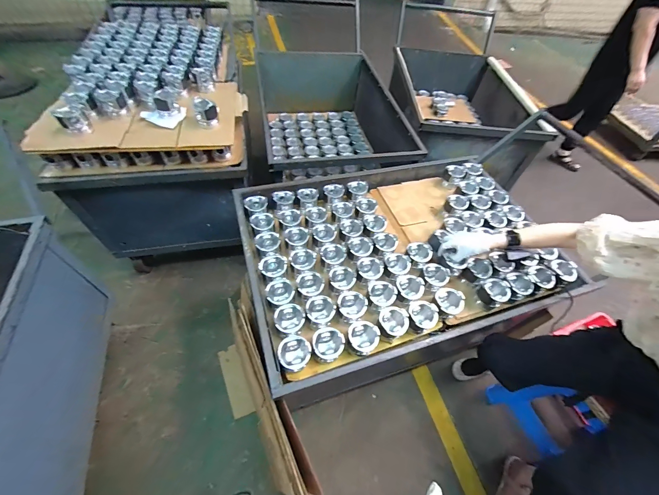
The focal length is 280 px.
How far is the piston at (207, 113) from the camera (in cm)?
106.3
